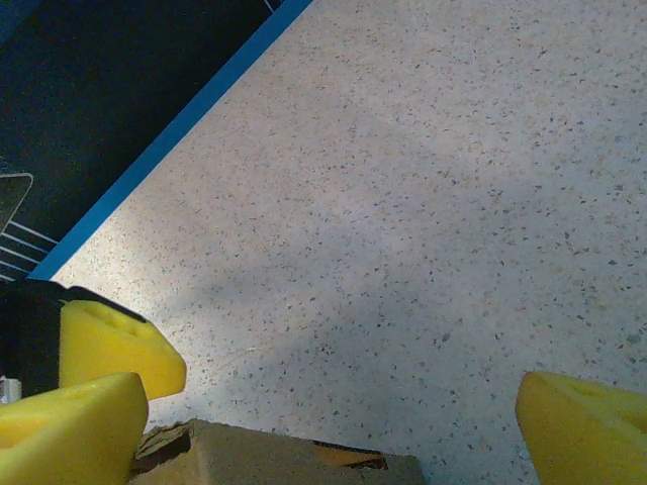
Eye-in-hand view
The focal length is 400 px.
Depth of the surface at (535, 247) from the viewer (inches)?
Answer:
Approximately 8.7 inches.
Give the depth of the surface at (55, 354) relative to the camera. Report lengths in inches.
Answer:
Approximately 6.9 inches.
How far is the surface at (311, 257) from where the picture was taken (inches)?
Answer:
Approximately 11.6 inches.
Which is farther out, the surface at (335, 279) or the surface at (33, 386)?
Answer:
The surface at (335, 279).
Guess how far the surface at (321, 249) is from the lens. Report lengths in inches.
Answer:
Approximately 11.5 inches.
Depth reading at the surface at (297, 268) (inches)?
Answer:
Approximately 11.7 inches.
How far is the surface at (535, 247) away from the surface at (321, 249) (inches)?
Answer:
Approximately 5.5 inches.
